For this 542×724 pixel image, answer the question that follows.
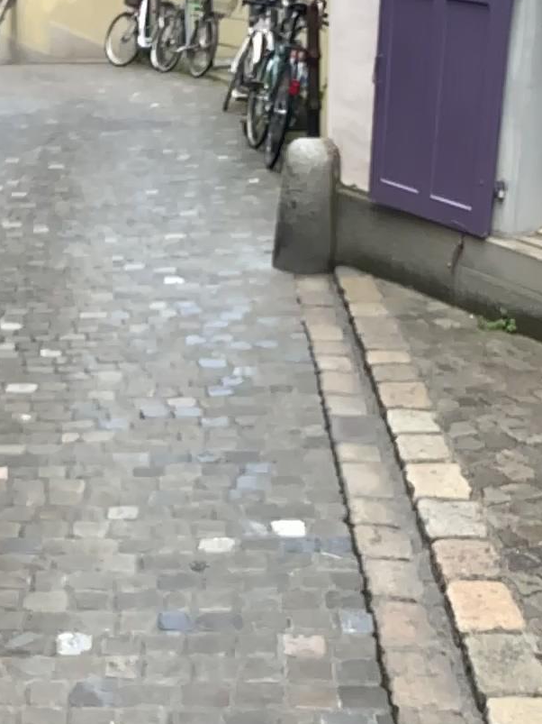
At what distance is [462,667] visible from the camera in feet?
9.70

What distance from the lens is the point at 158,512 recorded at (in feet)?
12.2

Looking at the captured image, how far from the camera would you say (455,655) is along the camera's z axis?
3.00 metres

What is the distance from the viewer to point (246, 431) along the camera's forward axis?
4345 mm

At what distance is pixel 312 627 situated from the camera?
3167 millimetres

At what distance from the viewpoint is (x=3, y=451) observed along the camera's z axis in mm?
4125
